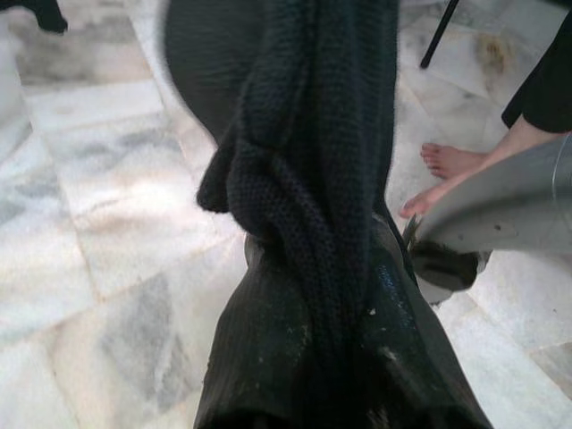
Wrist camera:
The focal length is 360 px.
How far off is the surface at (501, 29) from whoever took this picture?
104.2 cm.
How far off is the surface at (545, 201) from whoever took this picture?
27.8 cm.
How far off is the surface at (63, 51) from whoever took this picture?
88.8 cm.
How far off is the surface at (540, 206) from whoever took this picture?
28.3 cm.
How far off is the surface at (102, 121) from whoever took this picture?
83.1 cm.
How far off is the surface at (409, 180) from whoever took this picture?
85.9 cm.
